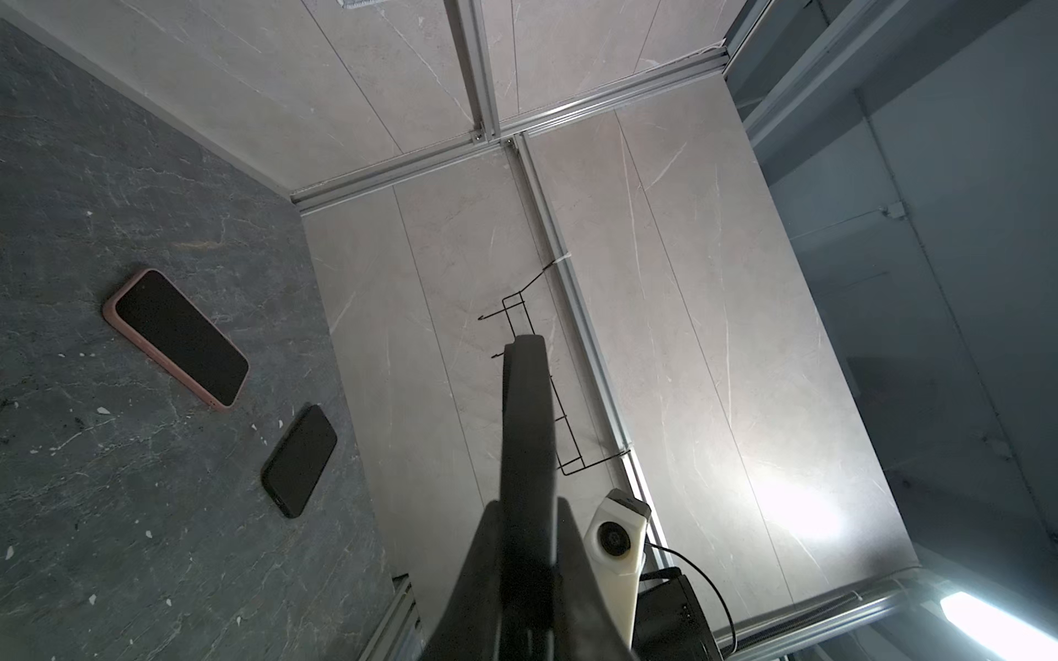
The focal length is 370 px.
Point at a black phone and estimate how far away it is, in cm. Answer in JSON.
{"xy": [298, 461], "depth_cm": 50.5}
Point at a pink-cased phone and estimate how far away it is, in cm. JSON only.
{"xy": [174, 337], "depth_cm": 38.1}
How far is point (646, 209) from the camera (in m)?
0.778
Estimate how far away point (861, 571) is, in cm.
68.7
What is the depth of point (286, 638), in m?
0.413
